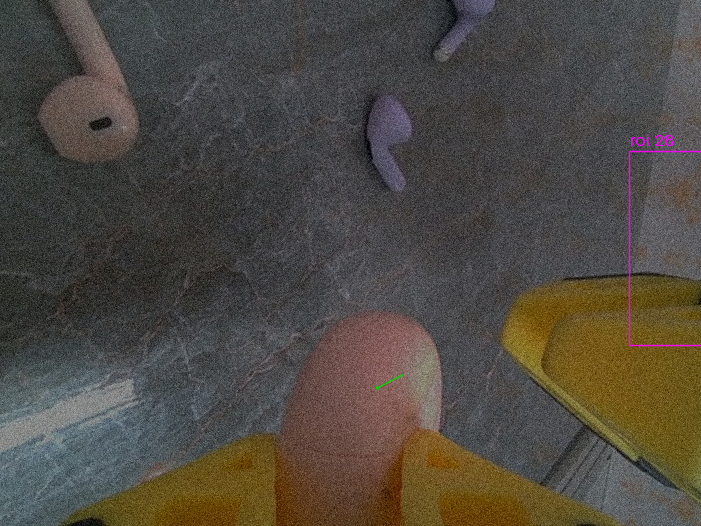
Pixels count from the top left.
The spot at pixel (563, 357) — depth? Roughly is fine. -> roughly 12 cm
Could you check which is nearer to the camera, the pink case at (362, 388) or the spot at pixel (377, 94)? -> the pink case at (362, 388)
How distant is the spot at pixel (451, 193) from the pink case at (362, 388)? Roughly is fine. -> roughly 15 cm
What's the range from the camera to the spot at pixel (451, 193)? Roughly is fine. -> roughly 22 cm
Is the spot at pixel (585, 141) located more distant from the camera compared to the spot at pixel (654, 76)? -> no
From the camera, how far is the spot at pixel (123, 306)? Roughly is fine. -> roughly 12 cm
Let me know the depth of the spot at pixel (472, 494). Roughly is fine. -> roughly 7 cm
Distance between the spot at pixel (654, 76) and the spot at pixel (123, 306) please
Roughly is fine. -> roughly 49 cm
